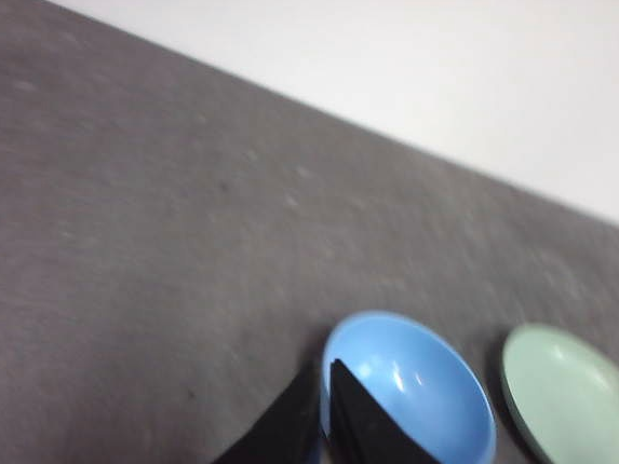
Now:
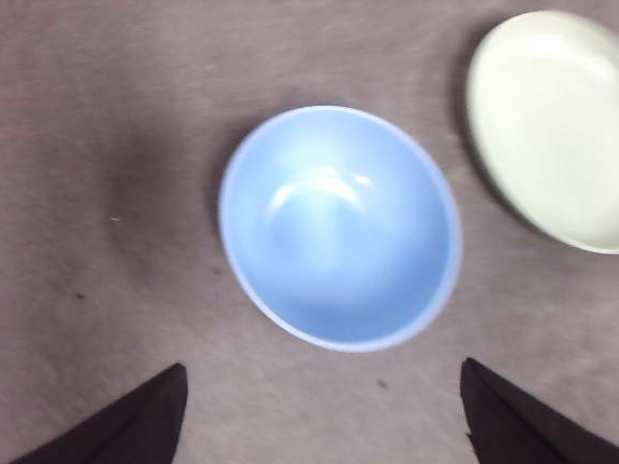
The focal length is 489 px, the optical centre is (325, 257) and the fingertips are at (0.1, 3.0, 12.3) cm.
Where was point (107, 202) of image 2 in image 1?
[235, 346]
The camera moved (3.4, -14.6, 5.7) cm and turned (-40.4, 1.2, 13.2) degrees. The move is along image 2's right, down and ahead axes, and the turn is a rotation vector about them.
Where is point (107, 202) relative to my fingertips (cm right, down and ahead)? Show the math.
In image 1: (235, 346)
Lens distortion: small
Without the rotation = (235, 346) rotated by (40.4, -1.2, -13.2) degrees = (194, 1)
Shift in y = 1 - 202 = -201 px
Pixels from centre = 1 - 257 = -256 px
Depth = (focal length · move down - pixels from centre · move ahead) / shift = (489 · (-14.6) - (-256) · 5.7) / (-201) = (-7139.4 - (-1459.2)) / (-201) = -5680.2 / (-201) = 28.3 cm
Right of the camera = (x - centre x) · depth / focal length = (107 - 325) · 28.3 / 489 = -12.6 cm
Down from the camera = (y - centre y) · depth / focal length = (202 - 257) · 28.3 / 489 = -3.2 cm
Offset = (right, down, depth) - fingertips = (-12.6, -3.2, 28.3) - (0.1, 3.0, 12.3) = (-12.7, -6.2, 16.0) cm
If I closed now, would that point be between the fingertips? no
